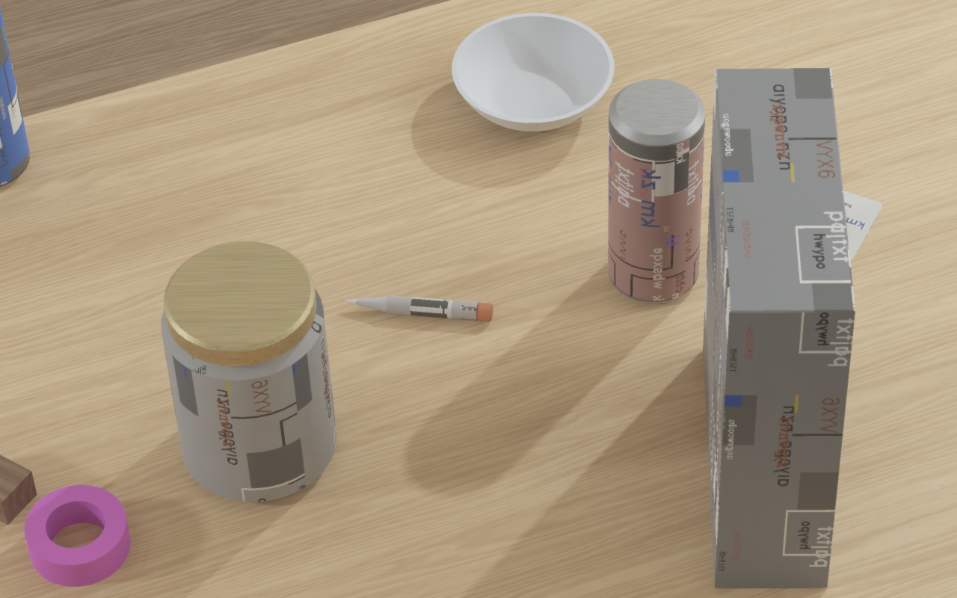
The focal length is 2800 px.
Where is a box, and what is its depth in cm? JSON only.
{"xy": [775, 327], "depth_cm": 132.5}
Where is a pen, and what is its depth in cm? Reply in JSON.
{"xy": [429, 307], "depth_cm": 160.8}
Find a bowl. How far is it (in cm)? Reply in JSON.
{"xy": [533, 70], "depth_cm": 174.9}
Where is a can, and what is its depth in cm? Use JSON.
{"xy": [655, 190], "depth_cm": 154.5}
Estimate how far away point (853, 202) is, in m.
1.67
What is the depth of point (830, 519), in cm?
143.2
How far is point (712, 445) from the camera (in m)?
1.48
